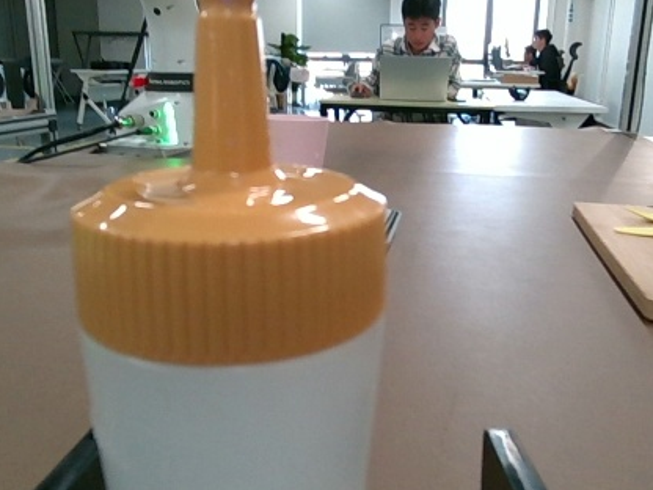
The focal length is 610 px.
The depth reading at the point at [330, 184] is 0.11 metres.
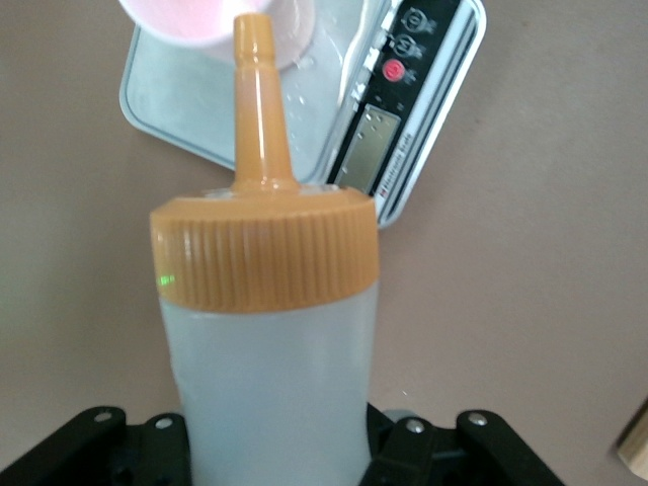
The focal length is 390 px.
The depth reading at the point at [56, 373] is 0.36 metres.
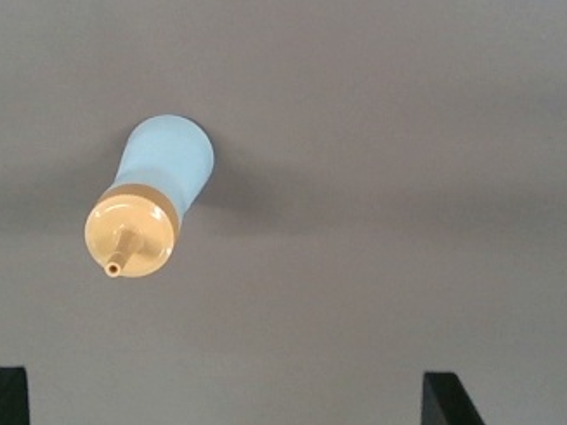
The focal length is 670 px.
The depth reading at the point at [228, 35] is 0.50 metres.
